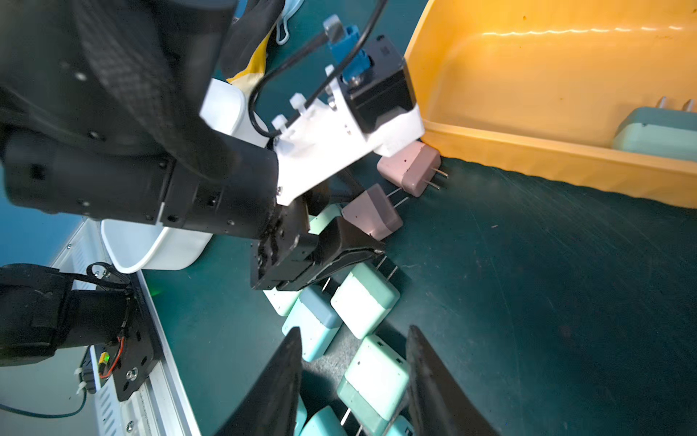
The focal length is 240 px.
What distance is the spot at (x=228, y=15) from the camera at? 73 millimeters
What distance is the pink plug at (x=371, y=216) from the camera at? 221 millimeters
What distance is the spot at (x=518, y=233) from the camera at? 195 millimeters
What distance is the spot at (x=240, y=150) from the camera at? 126 millimeters
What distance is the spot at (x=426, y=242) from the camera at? 222 millimeters
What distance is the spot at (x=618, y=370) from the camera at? 151 millimeters
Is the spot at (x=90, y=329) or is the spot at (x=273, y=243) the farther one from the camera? the spot at (x=90, y=329)
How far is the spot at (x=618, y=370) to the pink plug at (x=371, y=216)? 183 millimeters
